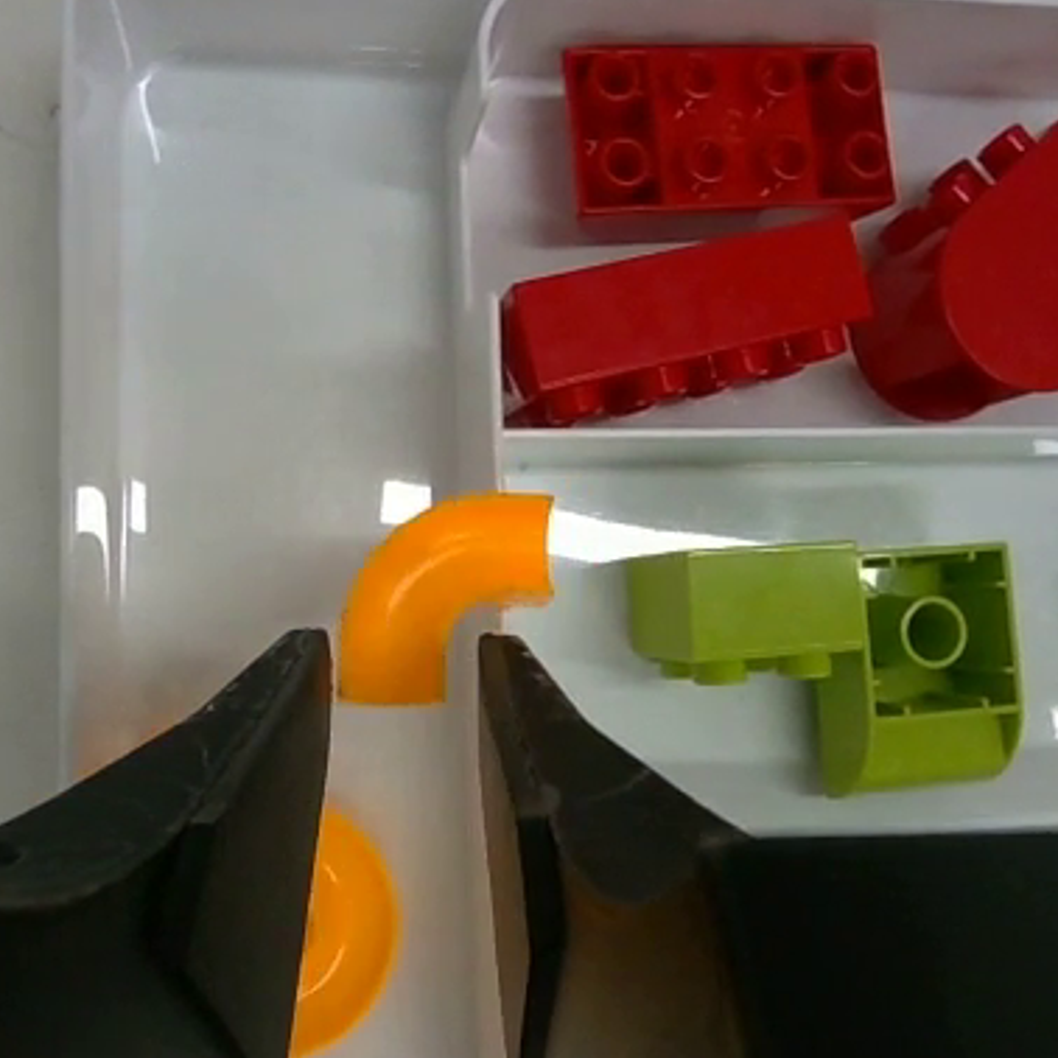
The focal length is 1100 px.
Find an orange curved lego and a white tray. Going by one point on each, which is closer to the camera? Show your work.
Orange curved lego: at (474, 549), depth ≈ 14.9 cm
White tray: at (314, 144), depth ≈ 21.4 cm
Depths: 14.9 < 21.4
Answer: orange curved lego
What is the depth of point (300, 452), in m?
0.209
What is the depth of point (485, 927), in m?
0.204
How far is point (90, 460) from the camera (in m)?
0.197
